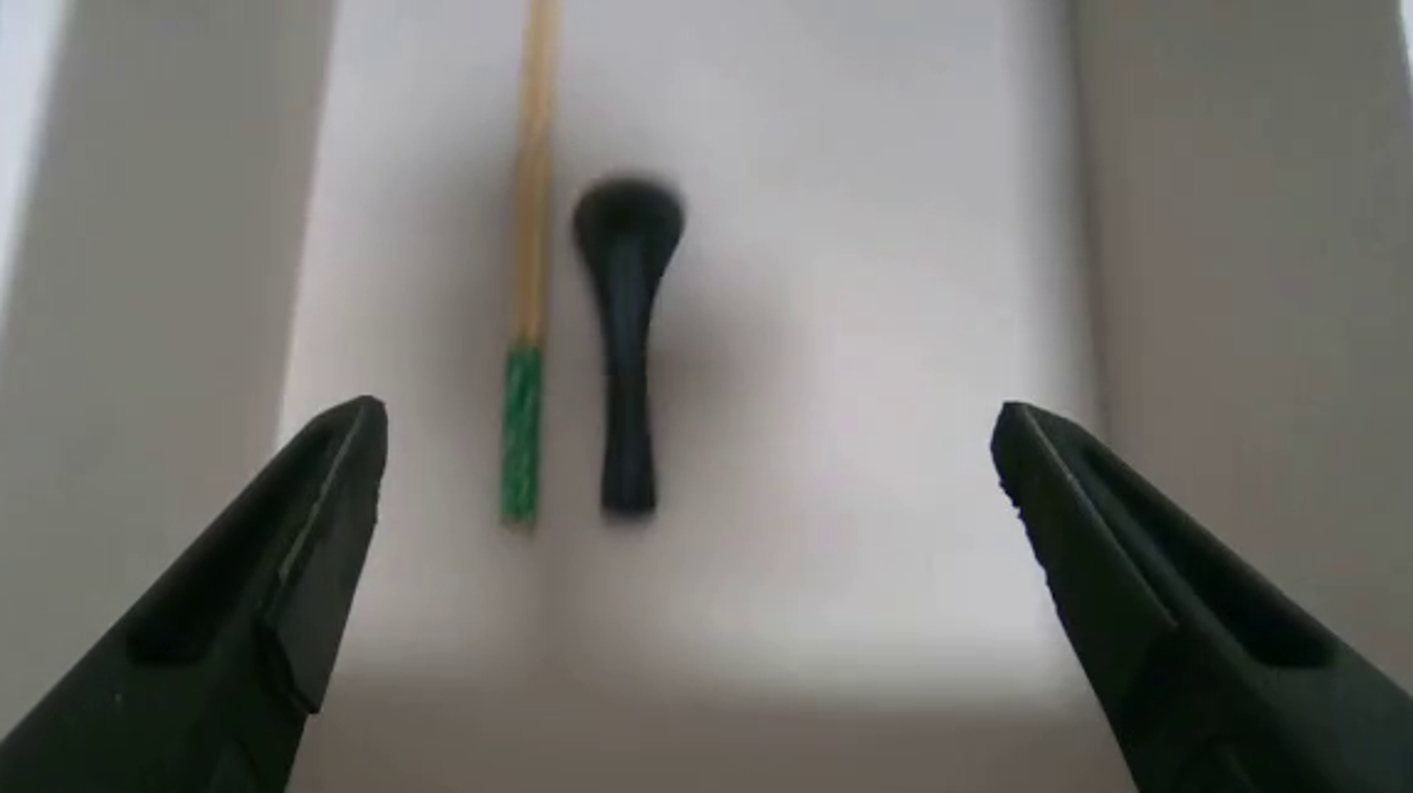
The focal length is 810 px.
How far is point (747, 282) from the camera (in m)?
0.34
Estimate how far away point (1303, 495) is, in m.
0.21
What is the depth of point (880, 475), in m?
0.33
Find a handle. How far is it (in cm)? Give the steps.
Pixel: (626, 213)
Edges: (628, 181), (628, 515)
Apparent size = 515 - 181 = 334 px
Actual size ≈ 13.5 cm
Distance = focal length × actual size / apparent size = 810 × 13.5 / 334 = 32.7 cm
